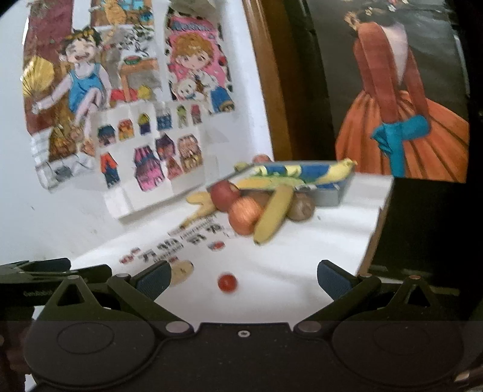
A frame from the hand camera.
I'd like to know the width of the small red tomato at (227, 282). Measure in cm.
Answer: It's about 2.5 centimeters across.
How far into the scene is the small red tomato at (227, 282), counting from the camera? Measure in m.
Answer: About 0.268 meters from the camera.
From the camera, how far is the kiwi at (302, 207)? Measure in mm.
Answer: Somewhere near 395 millimeters.
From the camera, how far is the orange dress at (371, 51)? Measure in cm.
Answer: Around 60.0 centimeters.
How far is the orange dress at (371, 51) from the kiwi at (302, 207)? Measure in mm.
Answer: Approximately 738 millimeters.
